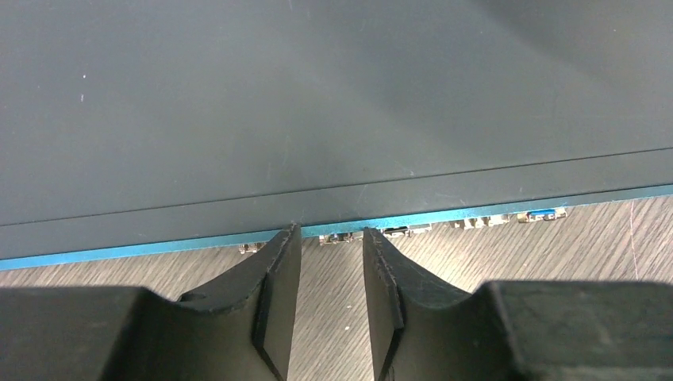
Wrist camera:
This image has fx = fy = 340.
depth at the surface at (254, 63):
0.157 m.
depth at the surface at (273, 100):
0.156 m.
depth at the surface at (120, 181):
0.155 m.
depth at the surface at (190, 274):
0.192 m.
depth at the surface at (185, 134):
0.156 m.
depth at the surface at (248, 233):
0.151 m.
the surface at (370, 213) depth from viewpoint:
0.150 m.
